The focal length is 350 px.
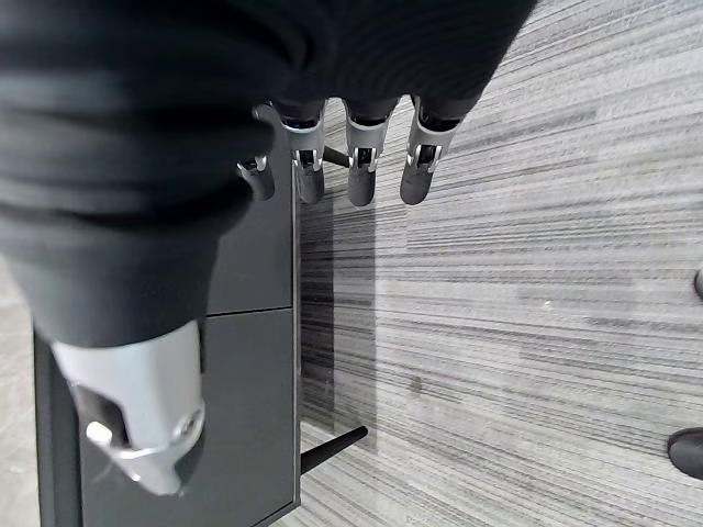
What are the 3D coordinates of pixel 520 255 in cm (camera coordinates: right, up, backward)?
(31.5, 4.2, -59.5)

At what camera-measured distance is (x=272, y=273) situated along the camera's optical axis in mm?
608

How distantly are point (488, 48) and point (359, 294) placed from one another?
30.71 inches

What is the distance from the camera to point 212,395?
53.0cm

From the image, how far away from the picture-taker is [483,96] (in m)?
0.636

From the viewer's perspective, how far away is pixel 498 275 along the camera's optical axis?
62.0cm

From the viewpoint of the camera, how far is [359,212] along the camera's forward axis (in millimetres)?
842

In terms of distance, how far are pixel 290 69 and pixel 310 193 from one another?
11.0cm

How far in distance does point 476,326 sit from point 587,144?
33.7cm

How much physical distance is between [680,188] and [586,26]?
0.284 metres

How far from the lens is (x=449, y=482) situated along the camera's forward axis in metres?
0.688

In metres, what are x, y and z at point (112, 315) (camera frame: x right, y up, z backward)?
(-0.040, -0.006, -0.062)

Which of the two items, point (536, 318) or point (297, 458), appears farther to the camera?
point (297, 458)

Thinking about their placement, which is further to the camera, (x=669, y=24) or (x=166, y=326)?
(x=669, y=24)

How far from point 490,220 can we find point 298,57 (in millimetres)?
637

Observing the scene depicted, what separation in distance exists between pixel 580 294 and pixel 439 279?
232 millimetres

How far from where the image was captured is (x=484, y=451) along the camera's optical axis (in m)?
0.640

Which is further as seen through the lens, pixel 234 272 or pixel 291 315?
pixel 291 315

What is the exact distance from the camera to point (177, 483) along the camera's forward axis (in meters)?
0.087

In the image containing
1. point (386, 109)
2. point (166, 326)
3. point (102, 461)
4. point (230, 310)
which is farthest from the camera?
point (230, 310)

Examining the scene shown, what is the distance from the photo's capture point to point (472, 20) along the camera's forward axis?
60mm

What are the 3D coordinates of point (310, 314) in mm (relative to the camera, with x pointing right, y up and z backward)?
(-69, -97, -967)

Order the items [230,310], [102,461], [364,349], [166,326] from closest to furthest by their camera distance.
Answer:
[166,326] < [102,461] < [230,310] < [364,349]
